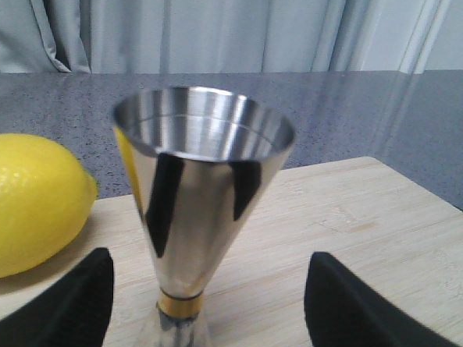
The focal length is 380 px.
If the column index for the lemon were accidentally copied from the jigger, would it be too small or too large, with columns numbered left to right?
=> too large
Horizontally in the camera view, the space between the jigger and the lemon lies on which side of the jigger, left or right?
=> left
